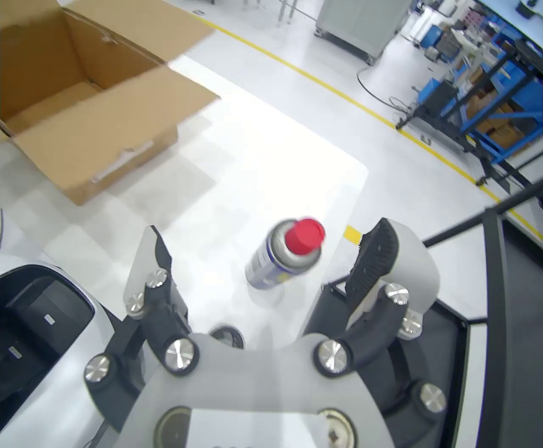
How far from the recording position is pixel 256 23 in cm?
243.4

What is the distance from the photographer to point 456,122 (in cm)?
211.4

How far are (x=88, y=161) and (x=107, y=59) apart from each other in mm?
327

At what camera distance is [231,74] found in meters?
1.729

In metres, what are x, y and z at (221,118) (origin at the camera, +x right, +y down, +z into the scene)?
(-0.101, -0.253, 0.513)

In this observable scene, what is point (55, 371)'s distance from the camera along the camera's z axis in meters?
0.416

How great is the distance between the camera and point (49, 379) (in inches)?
15.91

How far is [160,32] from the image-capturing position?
1.098 ft

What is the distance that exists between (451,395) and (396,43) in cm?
555.3

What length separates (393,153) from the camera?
1733mm

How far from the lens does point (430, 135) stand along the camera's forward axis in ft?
6.705

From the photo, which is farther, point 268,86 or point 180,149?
point 268,86

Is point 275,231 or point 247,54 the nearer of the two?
point 275,231

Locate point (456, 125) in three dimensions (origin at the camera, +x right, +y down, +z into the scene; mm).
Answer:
(2157, -1016, 2026)

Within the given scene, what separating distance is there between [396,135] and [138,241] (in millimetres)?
2334

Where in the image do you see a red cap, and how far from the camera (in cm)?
(305, 236), 19.6 cm

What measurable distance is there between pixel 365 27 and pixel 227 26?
5.832 feet

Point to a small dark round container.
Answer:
(227, 337)
